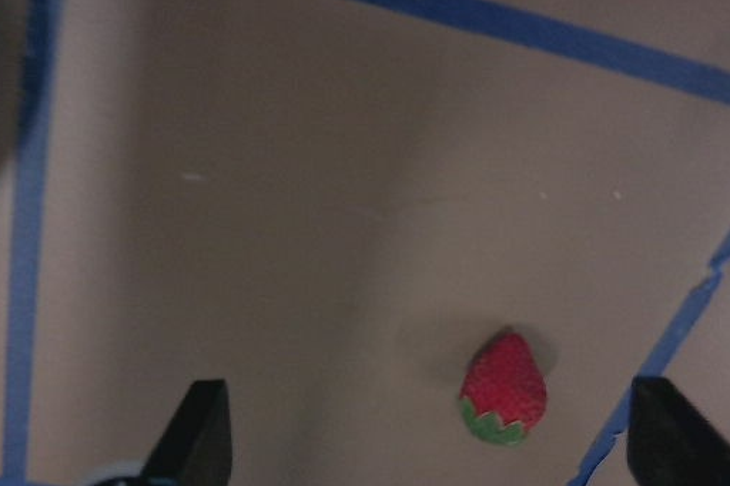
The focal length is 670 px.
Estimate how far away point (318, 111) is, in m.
0.21
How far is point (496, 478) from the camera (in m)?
0.29
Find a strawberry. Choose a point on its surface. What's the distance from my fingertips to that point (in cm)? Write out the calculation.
Where the fingertips would meet: pixel (427, 397), depth: about 15.9 cm
Strawberry: pixel (502, 394), depth: about 23.5 cm
Ahead = object depth - fingertip depth = 23.5 - 15.9 = 7.6 cm
Right of the fingertips: about 3.2 cm
Down from the fingertips: about 1.7 cm
Straight-line distance = sqrt(ahead^2 + right^2 + down^2) = sqrt(7.6^2 + 3.2^2 + 1.7^2) = 8.4 cm
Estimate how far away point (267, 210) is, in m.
0.22
